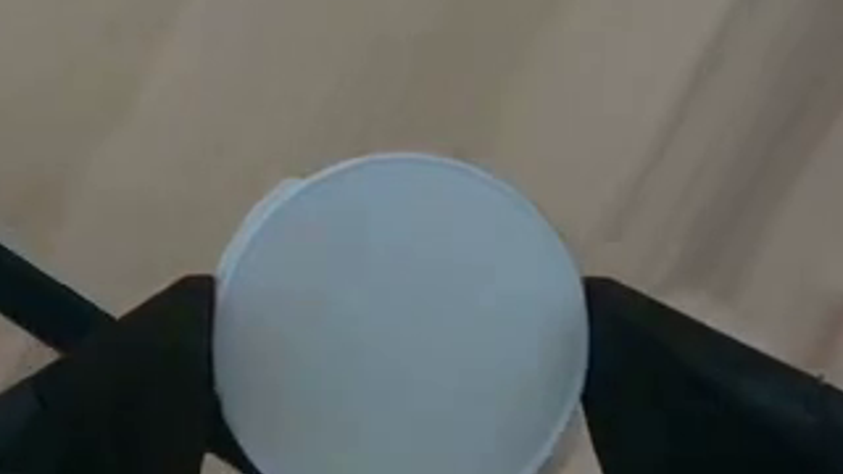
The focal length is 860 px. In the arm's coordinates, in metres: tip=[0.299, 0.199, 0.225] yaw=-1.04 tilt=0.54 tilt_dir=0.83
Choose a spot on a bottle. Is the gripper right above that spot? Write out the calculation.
Bottle: pixel (401, 343)
Where the gripper would land: (411, 324)
Error right in the picture ≈ 0.000 m
Error up in the picture ≈ -0.001 m
Picture right, in the arm's axes = (cos(yaw), sin(yaw)) = (cos(-1.04), sin(-1.04)) = (0.506, -0.862)
Picture up, in the arm's axes = (-sin(yaw), cos(yaw)) = (0.862, 0.506)
Move = error right × picture right + error up × picture up = 0.000 × (0.506, -0.862) + (-0.001) × (0.862, 0.506) = (-0.001, -0.001) m
New position = tip + move = (0.299, 0.199) + (-0.001, -0.001) = (0.298, 0.198) m
Distance to move = √((-0.001)² + (-0.001)²) = 0.001 m
Lined up (within 0.02 m)? 0.001 < 0.02, so yes
